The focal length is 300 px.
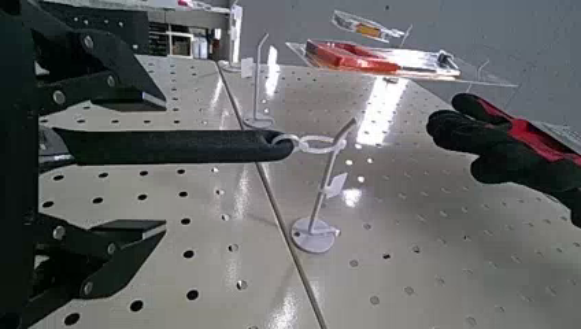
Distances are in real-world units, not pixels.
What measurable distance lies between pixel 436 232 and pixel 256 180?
0.16 meters

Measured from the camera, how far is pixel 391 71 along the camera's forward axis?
0.33 metres

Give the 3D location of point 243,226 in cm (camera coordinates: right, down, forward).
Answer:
(-3.6, 4.5, 21.9)

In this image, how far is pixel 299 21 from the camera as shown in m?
2.86

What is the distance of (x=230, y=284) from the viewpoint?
0.591 ft

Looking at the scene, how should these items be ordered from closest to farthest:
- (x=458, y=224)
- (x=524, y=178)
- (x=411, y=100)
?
1. (x=524, y=178)
2. (x=458, y=224)
3. (x=411, y=100)

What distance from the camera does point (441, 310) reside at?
0.19 meters

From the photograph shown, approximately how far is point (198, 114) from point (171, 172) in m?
0.11

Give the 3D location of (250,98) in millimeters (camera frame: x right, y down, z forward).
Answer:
(-57, -93, 403)

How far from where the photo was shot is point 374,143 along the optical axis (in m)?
0.37

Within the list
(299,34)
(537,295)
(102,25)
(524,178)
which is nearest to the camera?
(524,178)

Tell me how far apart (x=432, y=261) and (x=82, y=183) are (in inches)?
10.72

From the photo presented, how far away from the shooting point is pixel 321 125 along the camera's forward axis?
1.244 feet

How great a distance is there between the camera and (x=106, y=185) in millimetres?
224

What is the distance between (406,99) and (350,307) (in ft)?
1.41

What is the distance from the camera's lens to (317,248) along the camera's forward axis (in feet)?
0.70

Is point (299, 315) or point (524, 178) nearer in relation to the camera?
point (299, 315)

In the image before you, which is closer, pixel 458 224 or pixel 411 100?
pixel 458 224

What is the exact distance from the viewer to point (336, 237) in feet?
0.75

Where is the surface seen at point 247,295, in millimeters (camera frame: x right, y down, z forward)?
(-27, 77, 176)

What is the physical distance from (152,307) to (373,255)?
0.15 m

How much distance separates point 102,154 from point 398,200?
0.24 m
